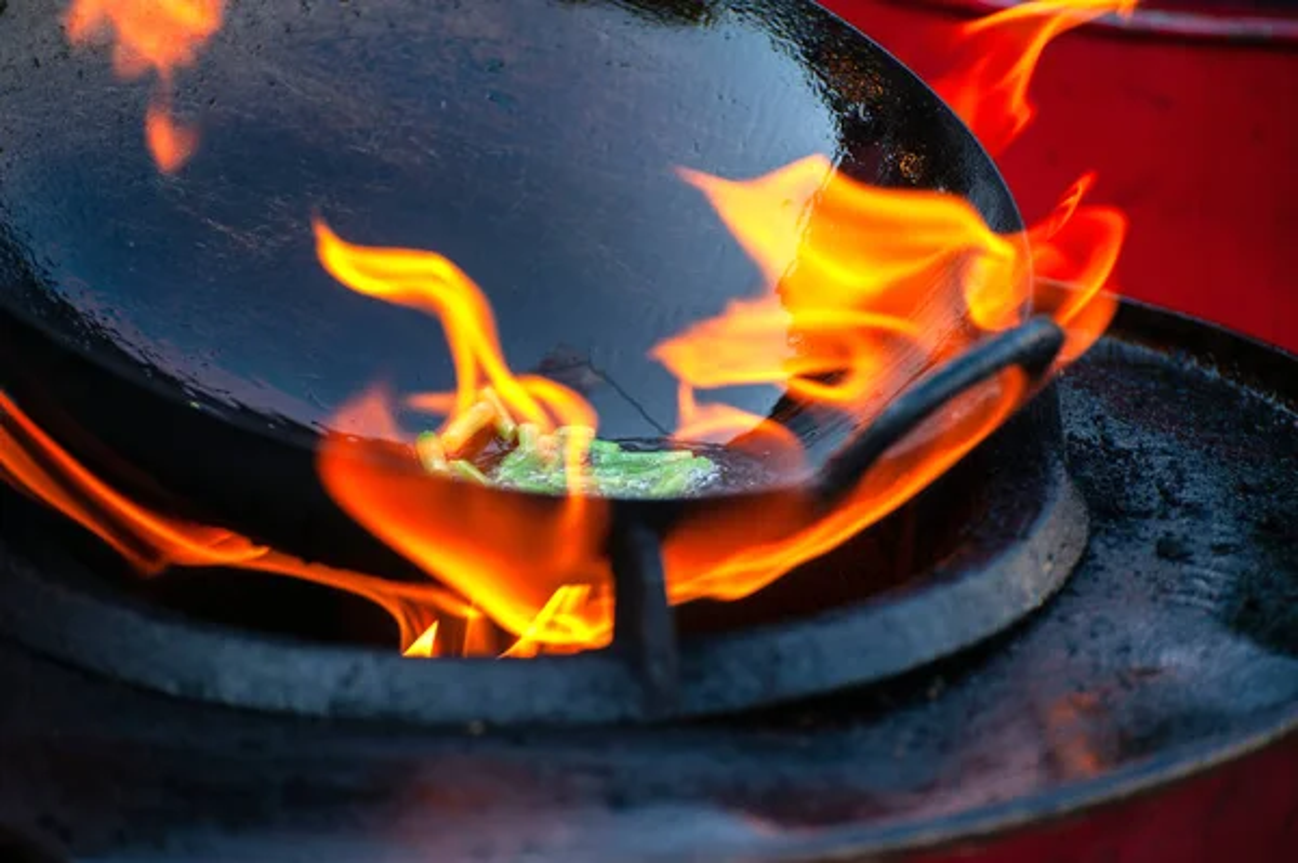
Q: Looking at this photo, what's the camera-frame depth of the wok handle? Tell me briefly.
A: I'd estimate 761mm.
